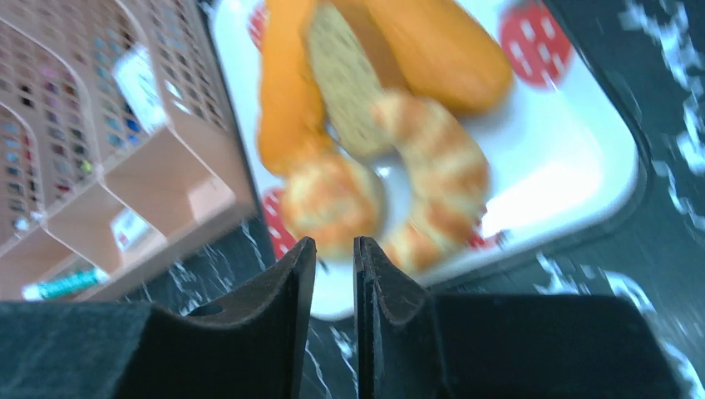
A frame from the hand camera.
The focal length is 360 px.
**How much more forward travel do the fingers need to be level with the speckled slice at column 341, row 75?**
Approximately 15.1 cm.

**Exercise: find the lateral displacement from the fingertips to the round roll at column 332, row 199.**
0.4 cm to the left.

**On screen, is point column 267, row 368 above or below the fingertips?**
Point column 267, row 368 appears below the fingertips in the image.

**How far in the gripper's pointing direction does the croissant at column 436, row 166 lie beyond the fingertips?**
Approx. 6.7 cm.

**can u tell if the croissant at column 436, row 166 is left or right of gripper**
Easy: right.

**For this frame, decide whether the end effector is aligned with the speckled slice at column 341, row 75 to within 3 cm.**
yes

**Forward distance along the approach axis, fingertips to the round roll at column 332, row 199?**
About 7.5 cm, forward only.

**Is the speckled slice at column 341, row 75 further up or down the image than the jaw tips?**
In the image, the speckled slice at column 341, row 75 appears further up.

